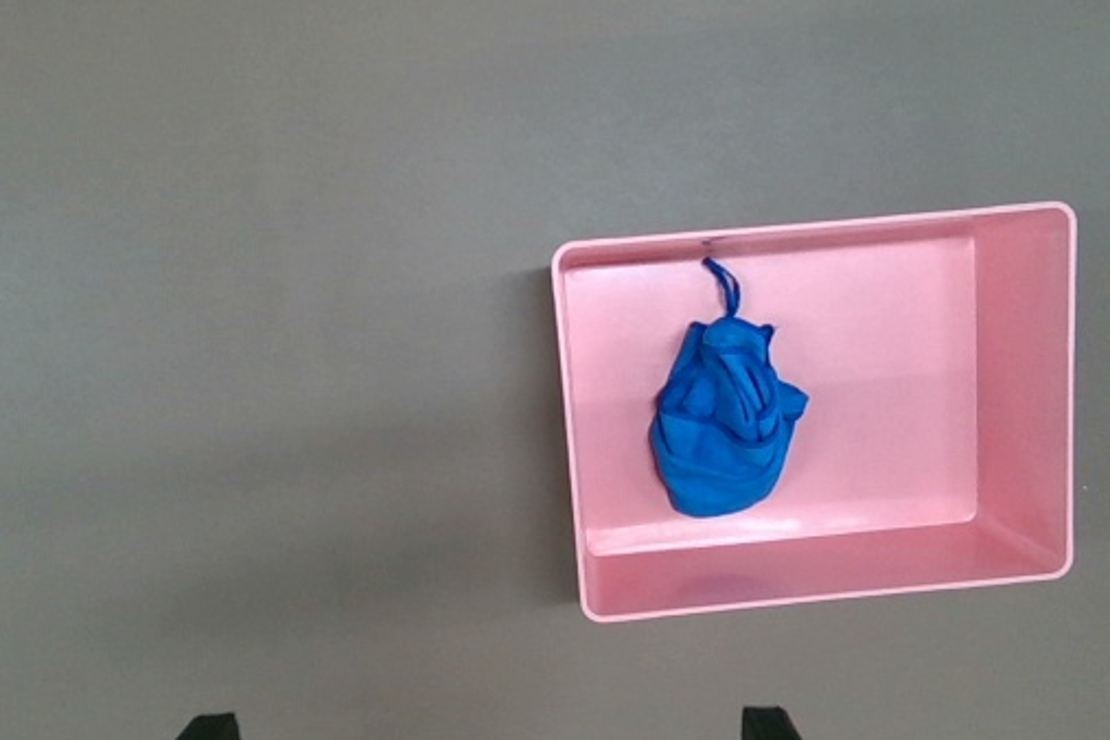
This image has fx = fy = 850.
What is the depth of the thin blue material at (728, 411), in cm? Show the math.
Actual span ~ 14.5 cm
Endpoints: (694, 516), (757, 327)
Span in pixels = sqrt((757 - 694)**2 + (516 - 327)**2) = 199 px
Distance from the camera = focal length * actual span / span in pixels = 850 * 14.5 / 199 = 61.9 cm
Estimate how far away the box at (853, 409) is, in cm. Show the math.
Actual span ~ 33.0 cm
Endpoints: (568, 433), (1072, 391)
Span in pixels = sqrt((1072 - 568)**2 + (433 - 391)**2) = 506 px
Distance from the camera = focal length * actual span / span in pixels = 850 * 33.0 / 506 = 55.4 cm
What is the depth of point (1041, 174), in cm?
59.3
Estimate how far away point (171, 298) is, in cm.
59.8
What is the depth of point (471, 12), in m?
0.568
